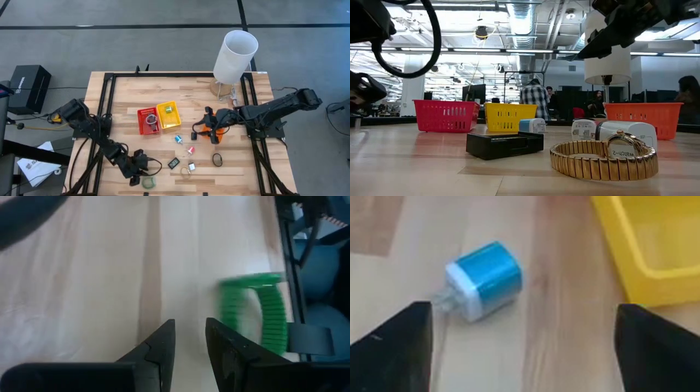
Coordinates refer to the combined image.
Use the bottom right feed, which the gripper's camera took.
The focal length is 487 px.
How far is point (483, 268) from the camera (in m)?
0.261
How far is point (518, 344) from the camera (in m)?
0.266
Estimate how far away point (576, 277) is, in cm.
29.1
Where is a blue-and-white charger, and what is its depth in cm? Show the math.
Position in the image: (485, 280)
Opposite edges: (444, 301), (518, 264)
Size in the image = sqrt((518 - 444)**2 + (301 - 264)**2) = 83 px
Physical size ~ 4.8 cm
Depth = focal length * physical size / size in the image = 487 * 4.8 / 83 = 28.2 cm
